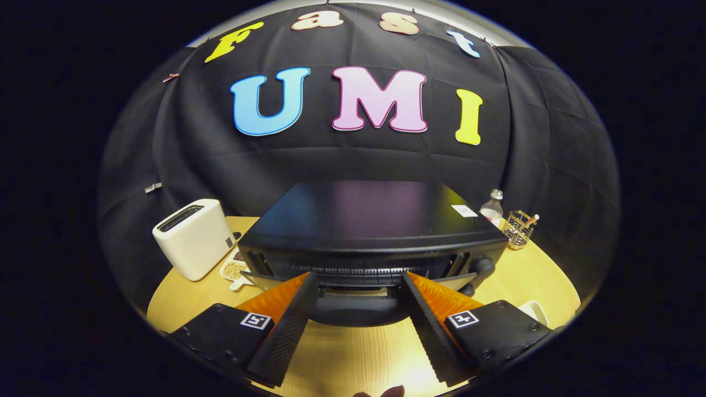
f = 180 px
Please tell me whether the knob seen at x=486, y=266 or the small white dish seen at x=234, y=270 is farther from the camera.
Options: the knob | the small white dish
the small white dish
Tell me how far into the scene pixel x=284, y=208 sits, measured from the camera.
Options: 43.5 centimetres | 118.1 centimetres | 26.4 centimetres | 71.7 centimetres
26.4 centimetres
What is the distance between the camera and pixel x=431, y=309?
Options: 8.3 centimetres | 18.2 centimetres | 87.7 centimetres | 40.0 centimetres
8.3 centimetres
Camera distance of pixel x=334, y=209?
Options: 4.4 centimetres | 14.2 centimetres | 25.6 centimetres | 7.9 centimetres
25.6 centimetres
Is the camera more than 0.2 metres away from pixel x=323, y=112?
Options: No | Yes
Yes
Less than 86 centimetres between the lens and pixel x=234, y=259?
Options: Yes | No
Yes
